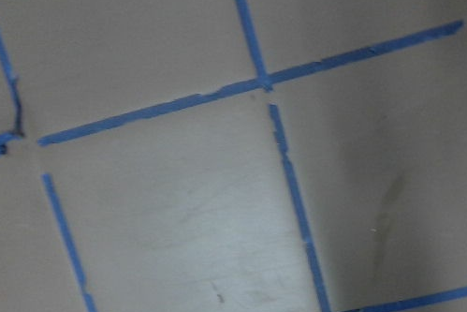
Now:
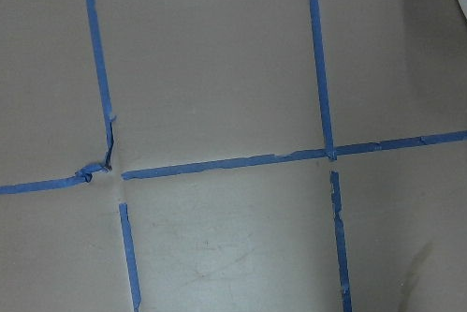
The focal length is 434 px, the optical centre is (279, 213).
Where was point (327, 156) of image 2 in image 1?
[261, 87]
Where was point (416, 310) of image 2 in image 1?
[395, 258]
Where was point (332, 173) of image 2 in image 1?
[271, 107]
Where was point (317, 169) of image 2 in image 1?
[252, 104]
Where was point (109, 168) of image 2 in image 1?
[22, 135]
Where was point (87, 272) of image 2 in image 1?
[23, 254]
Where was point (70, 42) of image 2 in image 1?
out of view
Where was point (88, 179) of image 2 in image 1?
[3, 151]
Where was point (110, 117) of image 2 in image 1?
[12, 77]
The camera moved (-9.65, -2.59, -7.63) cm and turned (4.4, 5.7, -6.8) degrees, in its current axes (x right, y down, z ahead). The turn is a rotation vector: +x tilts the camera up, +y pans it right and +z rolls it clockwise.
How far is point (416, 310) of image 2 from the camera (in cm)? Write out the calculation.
Match in image 1: (395, 258)
Lens distortion: small
Without the rotation = (395, 258) rotated by (-4.4, -5.7, 6.8) degrees = (343, 302)
Shift in x = 343 - 416 = -73 px
Pixels from centre = 343 - 279 = 64 px
Depth = (focal length × move right - pixels from centre × move ahead) / shift = (434 × (-9.65) - 64 × (-7.63)) / (-73) = (-4188.1 - (-488.32)) / (-73) = -3699.78 / (-73) = 50.7 cm
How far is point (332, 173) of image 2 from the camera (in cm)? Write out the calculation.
Match in image 1: (271, 107)
Lens distortion: small
Without the rotation = (271, 107) rotated by (-4.4, -5.7, 6.8) degrees = (239, 138)
Shift in x = 239 - 332 = -93 px
Pixels from centre = 239 - 279 = -40 px
Depth = (focal length × move right - pixels from centre × move ahead) / shift = (434 × (-9.65) - (-40) × (-7.63)) / (-93) = (-4188.1 - 305.2) / (-93) = -4493.3 / (-93) = 48.3 cm
